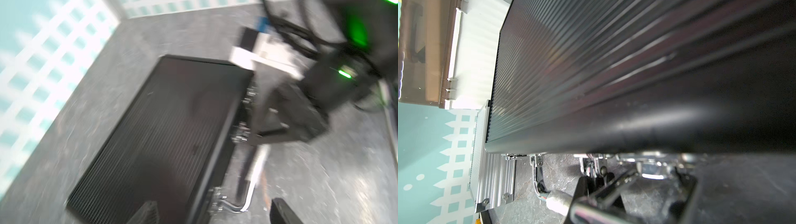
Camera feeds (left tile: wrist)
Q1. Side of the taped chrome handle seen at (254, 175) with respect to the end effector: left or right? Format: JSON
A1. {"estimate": "right"}

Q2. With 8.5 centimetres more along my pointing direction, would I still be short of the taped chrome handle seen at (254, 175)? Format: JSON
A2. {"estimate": true}

